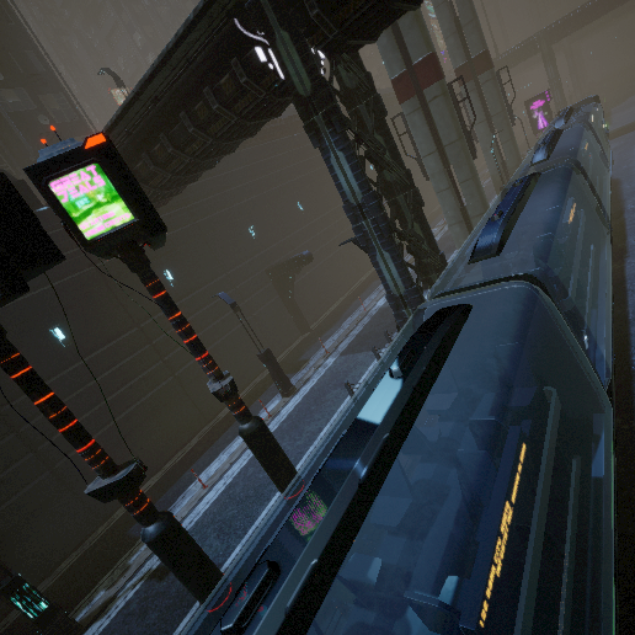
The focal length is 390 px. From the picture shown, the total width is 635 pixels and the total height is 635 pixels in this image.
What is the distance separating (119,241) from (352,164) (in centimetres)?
656

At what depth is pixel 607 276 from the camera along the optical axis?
418 inches

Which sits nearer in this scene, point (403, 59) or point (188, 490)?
point (188, 490)

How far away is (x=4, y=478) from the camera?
14.6m

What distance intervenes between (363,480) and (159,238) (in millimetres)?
5205

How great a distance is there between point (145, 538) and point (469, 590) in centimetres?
557

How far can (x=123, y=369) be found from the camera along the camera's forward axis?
59.6 feet

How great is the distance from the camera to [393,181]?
43.2ft

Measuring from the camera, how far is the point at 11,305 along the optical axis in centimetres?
1585

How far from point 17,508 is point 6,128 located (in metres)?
23.0

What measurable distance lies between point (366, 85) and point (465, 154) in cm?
814

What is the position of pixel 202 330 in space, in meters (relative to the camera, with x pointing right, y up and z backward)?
(-6.07, -0.74, -21.55)

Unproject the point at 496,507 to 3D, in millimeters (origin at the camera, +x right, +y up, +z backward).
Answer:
(1494, -1585, -3110)

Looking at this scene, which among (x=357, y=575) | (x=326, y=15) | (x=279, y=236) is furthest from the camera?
(x=279, y=236)

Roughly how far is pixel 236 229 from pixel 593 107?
1002 inches

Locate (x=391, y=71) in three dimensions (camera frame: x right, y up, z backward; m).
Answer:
(3.43, 11.05, -18.06)

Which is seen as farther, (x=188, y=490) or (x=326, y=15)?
(x=188, y=490)

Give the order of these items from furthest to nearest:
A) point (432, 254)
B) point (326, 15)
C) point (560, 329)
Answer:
point (432, 254)
point (326, 15)
point (560, 329)

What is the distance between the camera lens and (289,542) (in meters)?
2.94

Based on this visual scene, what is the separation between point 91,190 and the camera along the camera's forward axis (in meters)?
5.89

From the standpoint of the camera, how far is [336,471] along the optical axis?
3.40m

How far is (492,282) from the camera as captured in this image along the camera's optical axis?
658cm

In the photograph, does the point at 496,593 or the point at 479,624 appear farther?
the point at 496,593
